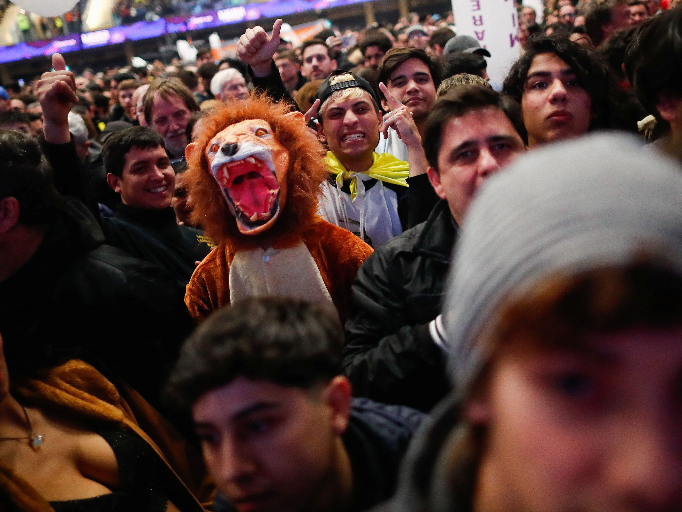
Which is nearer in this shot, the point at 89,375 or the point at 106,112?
the point at 89,375

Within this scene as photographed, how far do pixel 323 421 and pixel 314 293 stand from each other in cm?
92

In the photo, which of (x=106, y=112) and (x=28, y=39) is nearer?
(x=106, y=112)

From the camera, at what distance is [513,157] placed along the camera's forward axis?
1.60 meters

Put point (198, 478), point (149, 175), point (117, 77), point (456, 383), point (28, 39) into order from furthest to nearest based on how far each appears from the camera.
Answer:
point (28, 39)
point (117, 77)
point (149, 175)
point (198, 478)
point (456, 383)

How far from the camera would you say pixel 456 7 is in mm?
3854

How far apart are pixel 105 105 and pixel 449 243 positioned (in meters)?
6.79

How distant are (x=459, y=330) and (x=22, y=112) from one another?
512cm

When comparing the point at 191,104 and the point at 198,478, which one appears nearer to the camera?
the point at 198,478

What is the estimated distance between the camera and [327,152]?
238 centimetres

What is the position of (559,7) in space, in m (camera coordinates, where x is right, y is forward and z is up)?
(3.78, 9.63, 4.31)

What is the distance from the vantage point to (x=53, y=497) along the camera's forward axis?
4.77 ft

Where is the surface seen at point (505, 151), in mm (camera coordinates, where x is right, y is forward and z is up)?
(474, 1616, 302)

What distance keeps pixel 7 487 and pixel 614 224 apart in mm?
1461

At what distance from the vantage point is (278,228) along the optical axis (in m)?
1.91

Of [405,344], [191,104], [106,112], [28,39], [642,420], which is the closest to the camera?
[642,420]

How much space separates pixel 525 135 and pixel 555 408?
1480mm

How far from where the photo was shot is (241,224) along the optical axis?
190 cm

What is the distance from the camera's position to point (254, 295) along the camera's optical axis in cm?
194

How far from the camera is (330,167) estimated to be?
2.62 meters

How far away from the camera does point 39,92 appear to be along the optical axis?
2.16 metres

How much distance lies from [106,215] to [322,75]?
10.5ft

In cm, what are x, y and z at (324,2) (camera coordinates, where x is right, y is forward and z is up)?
(-63, 2077, 943)
